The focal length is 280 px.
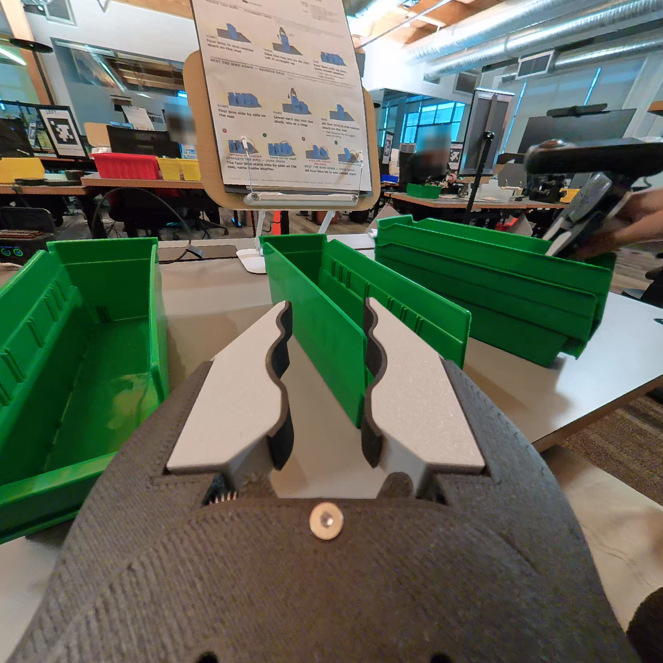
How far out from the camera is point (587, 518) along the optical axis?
0.268 meters

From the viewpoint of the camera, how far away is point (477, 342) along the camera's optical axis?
386 millimetres

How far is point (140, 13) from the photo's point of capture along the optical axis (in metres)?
4.870

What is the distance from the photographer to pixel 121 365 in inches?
11.50

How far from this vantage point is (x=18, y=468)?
171 mm

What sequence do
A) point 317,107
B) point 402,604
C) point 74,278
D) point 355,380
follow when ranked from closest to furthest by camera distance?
1. point 402,604
2. point 355,380
3. point 74,278
4. point 317,107

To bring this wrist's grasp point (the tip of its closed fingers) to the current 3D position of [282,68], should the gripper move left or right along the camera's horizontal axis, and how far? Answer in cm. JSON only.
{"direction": "left", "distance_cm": 8.3}

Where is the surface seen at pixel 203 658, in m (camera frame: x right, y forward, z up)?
(-0.017, 0.037, -0.043)

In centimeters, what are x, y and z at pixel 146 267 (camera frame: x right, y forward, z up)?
(-23.5, 35.3, 8.1)

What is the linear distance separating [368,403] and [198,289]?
0.464m

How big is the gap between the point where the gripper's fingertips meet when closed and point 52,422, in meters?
0.243

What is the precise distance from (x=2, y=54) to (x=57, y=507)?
293.58 inches

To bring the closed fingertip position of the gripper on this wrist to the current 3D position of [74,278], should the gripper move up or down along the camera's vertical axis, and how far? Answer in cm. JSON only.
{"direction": "up", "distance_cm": 4.7}

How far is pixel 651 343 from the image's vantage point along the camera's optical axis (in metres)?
0.411

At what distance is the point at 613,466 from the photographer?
105.6 centimetres

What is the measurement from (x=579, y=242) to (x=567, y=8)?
6029 millimetres

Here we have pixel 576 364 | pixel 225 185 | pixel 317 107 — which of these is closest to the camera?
pixel 576 364

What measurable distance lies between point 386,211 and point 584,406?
287.4 cm

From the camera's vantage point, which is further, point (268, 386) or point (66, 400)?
point (66, 400)

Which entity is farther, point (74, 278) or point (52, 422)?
point (74, 278)

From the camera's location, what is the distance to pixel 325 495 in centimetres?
19.5

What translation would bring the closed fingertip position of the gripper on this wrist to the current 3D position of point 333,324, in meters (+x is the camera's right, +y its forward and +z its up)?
(0.001, 0.071, -0.008)

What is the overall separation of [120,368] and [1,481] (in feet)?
0.465

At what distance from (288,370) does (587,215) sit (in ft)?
1.219

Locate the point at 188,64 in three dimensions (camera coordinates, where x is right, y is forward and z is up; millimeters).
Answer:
(-216, 422, 405)

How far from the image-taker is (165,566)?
0.146 ft

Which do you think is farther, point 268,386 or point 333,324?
point 333,324
